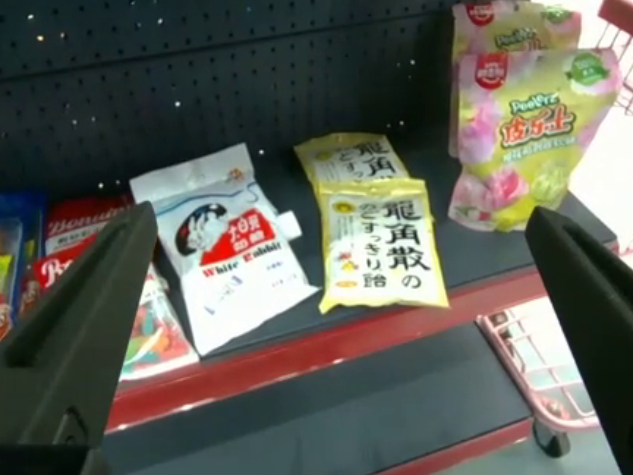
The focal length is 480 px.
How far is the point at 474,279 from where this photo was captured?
1.760 feet

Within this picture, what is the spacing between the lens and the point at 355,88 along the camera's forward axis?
2.125ft

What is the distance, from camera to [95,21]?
0.489 m

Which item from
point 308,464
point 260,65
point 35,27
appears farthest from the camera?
point 308,464

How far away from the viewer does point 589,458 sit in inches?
35.40

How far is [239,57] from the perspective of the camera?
56.7cm

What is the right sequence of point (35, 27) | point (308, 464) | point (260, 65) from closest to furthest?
1. point (35, 27)
2. point (260, 65)
3. point (308, 464)

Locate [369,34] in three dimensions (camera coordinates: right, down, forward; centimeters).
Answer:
(6.7, -25.3, 60.1)

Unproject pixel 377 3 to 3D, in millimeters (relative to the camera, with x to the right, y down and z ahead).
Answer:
(73, -280, 579)

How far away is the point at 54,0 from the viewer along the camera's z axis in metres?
0.466

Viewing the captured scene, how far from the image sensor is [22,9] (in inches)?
18.15

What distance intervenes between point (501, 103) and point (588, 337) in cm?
44.7

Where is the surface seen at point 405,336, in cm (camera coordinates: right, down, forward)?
(9.5, 10.7, 51.5)

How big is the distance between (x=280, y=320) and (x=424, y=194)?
245 mm

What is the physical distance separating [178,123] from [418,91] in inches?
13.20

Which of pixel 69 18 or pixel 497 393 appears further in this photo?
pixel 497 393

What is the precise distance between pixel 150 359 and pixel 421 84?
503 millimetres

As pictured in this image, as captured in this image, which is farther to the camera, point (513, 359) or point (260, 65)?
point (513, 359)

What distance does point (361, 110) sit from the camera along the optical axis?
674 mm

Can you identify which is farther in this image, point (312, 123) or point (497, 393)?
point (497, 393)

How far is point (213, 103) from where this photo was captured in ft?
1.945

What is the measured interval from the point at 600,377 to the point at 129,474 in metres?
0.804

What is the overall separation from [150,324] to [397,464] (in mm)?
506
